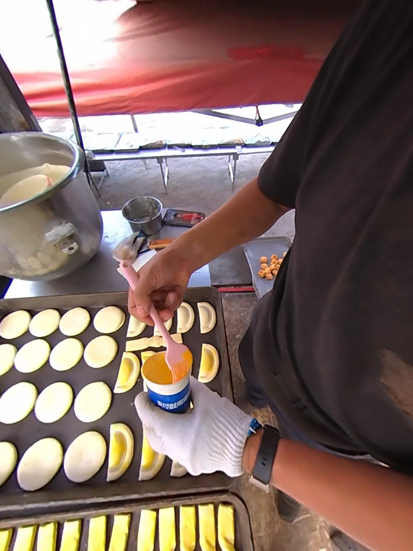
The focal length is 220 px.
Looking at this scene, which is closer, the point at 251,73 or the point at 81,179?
the point at 81,179

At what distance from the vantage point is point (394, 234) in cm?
15.7

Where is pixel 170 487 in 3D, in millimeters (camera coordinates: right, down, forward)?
(-61, 355, 369)

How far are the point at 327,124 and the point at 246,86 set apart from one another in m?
1.16

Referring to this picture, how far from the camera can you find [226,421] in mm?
281

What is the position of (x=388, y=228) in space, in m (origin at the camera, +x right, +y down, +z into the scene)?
(0.132, -0.034, 0.159)

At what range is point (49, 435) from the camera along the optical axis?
441 mm

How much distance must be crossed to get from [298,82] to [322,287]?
1.36m

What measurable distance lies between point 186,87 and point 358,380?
127.1 centimetres

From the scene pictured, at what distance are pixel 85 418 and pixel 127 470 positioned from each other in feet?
0.42

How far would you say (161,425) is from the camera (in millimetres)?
281

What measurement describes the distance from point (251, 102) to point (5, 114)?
1.03 metres

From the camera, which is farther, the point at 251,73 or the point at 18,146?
the point at 251,73

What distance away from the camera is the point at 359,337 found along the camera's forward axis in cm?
19.8

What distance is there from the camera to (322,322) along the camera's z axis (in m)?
0.23

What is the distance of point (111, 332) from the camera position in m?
0.56

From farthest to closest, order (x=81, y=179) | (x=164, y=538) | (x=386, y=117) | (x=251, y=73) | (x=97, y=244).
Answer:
(x=251, y=73) > (x=97, y=244) > (x=81, y=179) > (x=164, y=538) > (x=386, y=117)

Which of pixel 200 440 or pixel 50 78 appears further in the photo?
pixel 50 78

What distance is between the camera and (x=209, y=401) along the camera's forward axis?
308mm

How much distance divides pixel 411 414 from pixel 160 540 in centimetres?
42.9

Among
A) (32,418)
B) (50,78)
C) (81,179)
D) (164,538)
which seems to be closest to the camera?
(164,538)

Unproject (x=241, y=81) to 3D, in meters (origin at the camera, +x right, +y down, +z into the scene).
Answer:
(0.170, -0.942, 1.071)

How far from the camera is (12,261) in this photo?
48.0 cm
